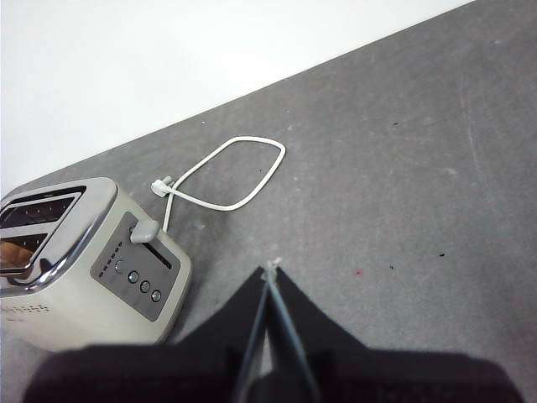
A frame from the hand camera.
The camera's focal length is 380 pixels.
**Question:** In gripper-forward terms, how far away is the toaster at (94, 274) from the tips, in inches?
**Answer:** 8.1 in

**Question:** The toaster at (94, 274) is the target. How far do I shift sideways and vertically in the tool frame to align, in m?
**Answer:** left 0.176 m, down 0.130 m

